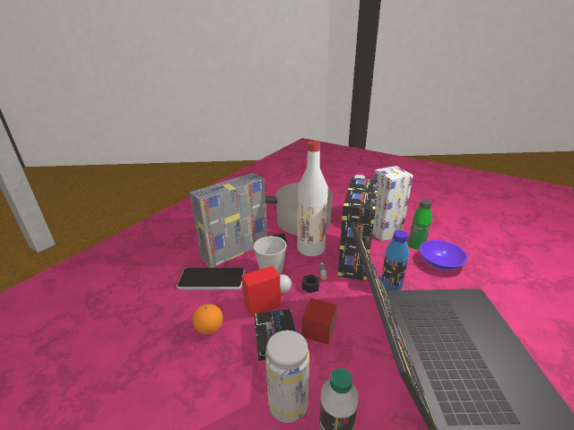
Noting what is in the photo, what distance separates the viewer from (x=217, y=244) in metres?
0.855

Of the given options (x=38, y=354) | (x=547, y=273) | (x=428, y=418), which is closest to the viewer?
(x=428, y=418)

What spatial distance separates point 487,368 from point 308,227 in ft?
1.536

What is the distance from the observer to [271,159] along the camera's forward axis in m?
1.531

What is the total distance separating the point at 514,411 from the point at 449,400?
9.6 centimetres

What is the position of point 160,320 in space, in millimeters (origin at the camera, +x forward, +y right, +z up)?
(725, -271, -225)

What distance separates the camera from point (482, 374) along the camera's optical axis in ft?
1.941

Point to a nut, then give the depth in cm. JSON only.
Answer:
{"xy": [308, 286], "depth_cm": 78.0}

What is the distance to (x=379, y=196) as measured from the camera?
926mm

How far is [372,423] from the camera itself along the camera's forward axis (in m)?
0.536

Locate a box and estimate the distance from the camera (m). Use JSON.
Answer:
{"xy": [363, 220], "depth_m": 0.742}

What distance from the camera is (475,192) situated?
122.5 cm

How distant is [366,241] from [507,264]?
0.403 m

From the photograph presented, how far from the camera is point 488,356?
62.4 cm

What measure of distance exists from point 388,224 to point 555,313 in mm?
407

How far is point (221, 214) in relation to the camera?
82.6 centimetres

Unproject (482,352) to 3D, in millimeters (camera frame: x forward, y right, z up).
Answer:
(631, 363, -255)

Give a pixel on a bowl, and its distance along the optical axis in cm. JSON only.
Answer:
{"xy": [443, 254], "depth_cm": 89.8}

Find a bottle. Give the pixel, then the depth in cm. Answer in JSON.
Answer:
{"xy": [395, 262], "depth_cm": 75.1}

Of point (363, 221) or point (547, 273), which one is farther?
point (547, 273)

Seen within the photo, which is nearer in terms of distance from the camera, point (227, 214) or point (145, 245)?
point (227, 214)
